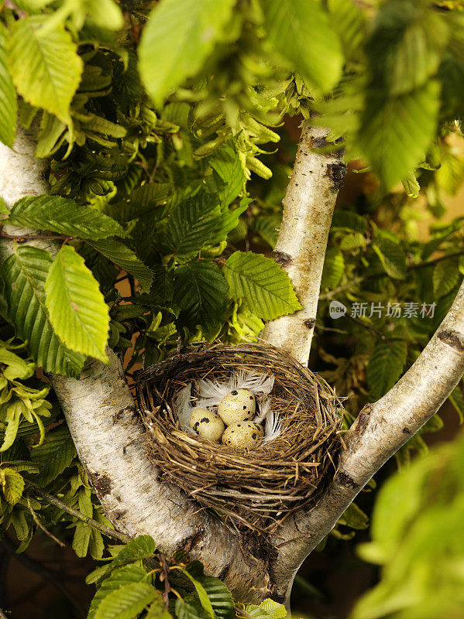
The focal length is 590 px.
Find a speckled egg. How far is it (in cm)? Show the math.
Position in the image: (243, 436)
Endpoints: (222, 439), (263, 432)
Apparent span = √((263 − 222)² + (439 − 432)²) = 42 px
Real span ≈ 3.1 cm
Distance = focal length × real span ÷ apparent span = 590 × 3.1 ÷ 42 = 43.5 cm
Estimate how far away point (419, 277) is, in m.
0.616
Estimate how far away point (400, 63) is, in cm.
21.1
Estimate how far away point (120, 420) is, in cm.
37.4
